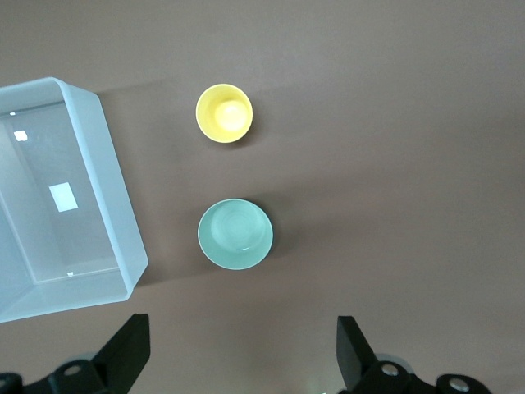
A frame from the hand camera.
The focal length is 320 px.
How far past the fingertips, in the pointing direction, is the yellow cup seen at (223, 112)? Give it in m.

0.357 meters from the fingertips.

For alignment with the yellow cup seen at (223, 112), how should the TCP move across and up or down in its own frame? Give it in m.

The gripper should go 0.056 meters left and 0.171 meters up.

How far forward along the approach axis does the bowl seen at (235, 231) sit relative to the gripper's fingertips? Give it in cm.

38.8 centimeters more.

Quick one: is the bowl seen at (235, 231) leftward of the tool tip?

yes

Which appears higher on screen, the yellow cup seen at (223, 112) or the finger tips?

In the picture, the yellow cup seen at (223, 112) appears higher than the finger tips.

